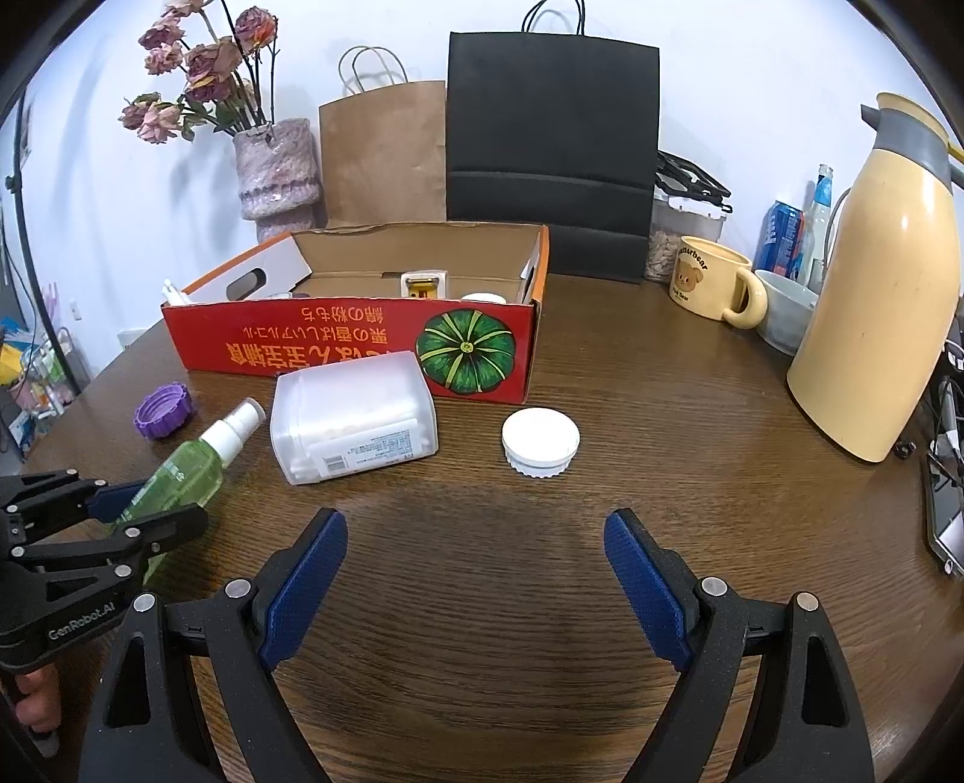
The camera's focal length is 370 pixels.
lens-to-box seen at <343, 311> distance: 20.6 cm.
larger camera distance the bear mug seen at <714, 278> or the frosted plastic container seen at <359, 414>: The bear mug.
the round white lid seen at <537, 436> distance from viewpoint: 19.0 cm.
